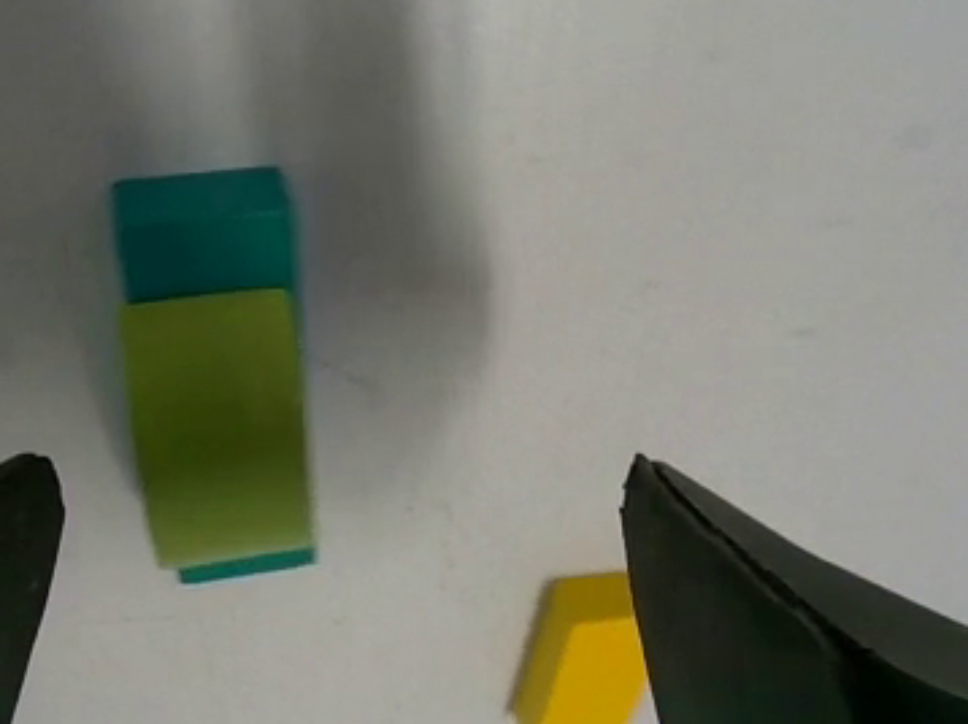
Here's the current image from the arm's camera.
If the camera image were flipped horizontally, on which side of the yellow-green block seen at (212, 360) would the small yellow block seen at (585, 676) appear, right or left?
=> left
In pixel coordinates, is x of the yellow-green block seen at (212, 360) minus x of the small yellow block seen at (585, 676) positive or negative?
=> negative
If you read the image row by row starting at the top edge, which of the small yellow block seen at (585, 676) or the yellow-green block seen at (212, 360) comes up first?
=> the yellow-green block
